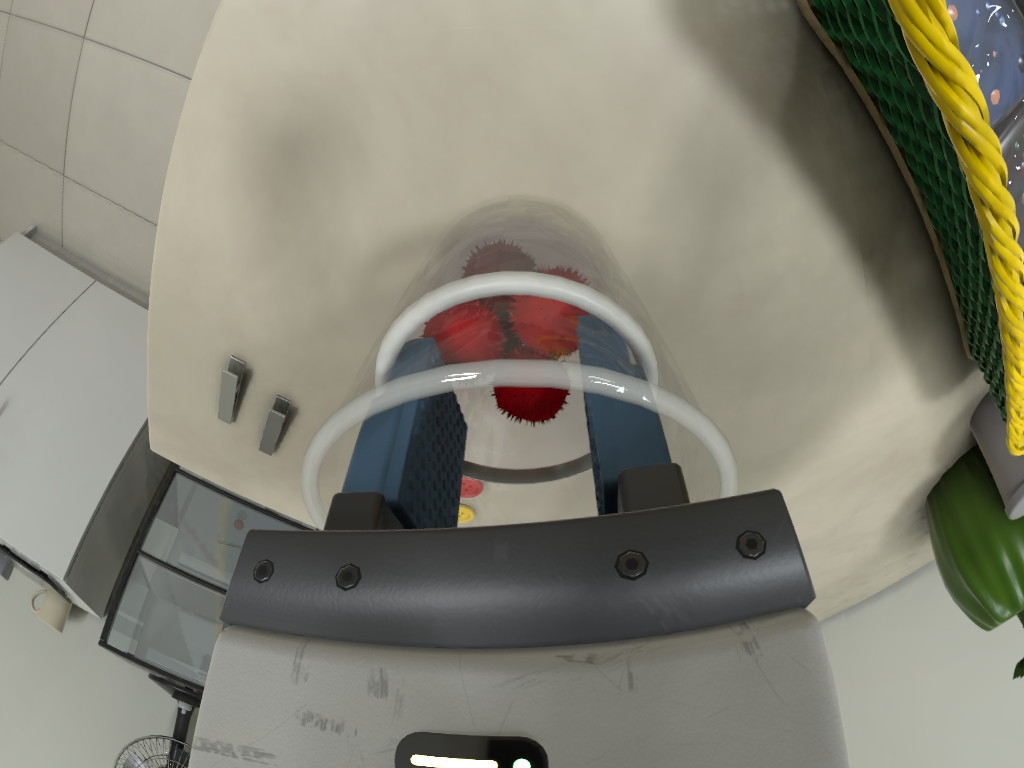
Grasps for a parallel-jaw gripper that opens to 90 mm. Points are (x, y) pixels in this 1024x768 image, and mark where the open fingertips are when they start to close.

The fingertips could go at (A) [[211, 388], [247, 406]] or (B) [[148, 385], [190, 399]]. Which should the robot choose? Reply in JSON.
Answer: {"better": "A", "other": "misses"}

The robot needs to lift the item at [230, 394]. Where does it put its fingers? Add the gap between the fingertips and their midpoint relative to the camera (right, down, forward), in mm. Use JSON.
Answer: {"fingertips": [[206, 379], [255, 405]], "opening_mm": 32, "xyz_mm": [-152, 5, 214]}

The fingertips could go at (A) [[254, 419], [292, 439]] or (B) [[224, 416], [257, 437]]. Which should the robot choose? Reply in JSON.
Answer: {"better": "A", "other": "misses"}

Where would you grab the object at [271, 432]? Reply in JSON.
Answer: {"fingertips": [[249, 416], [297, 439]]}

